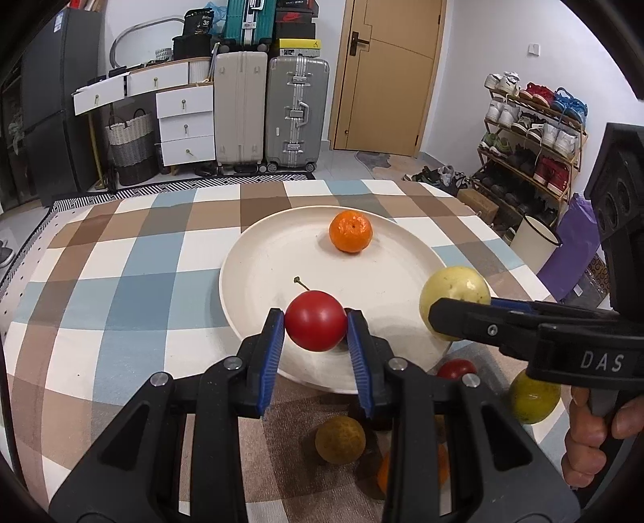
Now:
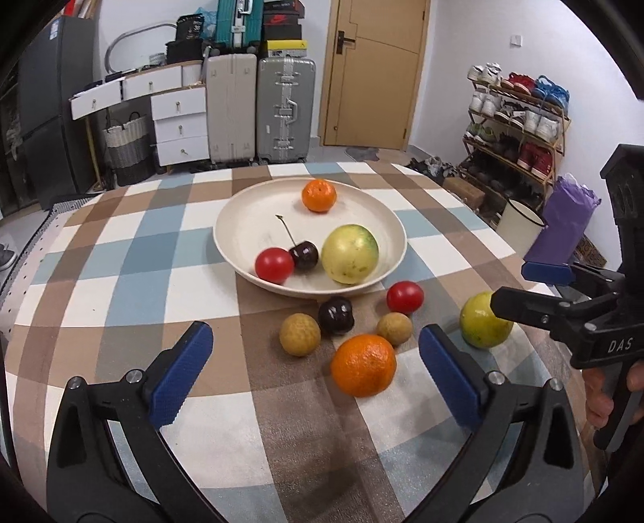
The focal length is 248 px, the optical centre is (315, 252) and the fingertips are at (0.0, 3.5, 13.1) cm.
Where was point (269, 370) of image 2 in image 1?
[301, 476]
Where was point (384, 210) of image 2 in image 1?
[428, 254]
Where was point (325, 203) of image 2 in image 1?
[358, 243]
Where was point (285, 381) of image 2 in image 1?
[321, 488]
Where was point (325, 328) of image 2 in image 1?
[368, 428]
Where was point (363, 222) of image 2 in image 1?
[402, 266]
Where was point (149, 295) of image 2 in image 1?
[142, 363]
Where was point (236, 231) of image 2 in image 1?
[249, 279]
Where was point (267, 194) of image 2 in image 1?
[287, 227]
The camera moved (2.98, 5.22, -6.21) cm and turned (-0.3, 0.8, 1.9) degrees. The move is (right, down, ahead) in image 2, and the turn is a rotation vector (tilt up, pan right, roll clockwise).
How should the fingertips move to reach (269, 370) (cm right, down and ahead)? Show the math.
In image 1: (301, 476)
Lens distortion: too large to triangulate
Depth by eye ~ 17.4 cm
Right of the camera ~ -3.6 cm
Down from the camera ~ 9.1 cm
Offset = (right, down, depth) - fingertips = (-3.6, 9.1, 17.4) - (0.0, 3.5, 13.1) = (-3.6, 5.6, 4.3) cm
Between the fingers? no
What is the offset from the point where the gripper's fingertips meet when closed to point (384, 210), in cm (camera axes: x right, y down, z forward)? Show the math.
In image 1: (428, 254)
Lens distortion: too large to triangulate
Depth by eye ~ 31.5 cm
Right of the camera ~ 9.0 cm
Down from the camera ~ -5.6 cm
Offset = (right, down, depth) - fingertips = (9.0, -5.6, 31.5) - (0.0, 3.5, 13.1) = (9.0, -9.1, 18.4) cm
Between the fingers? no
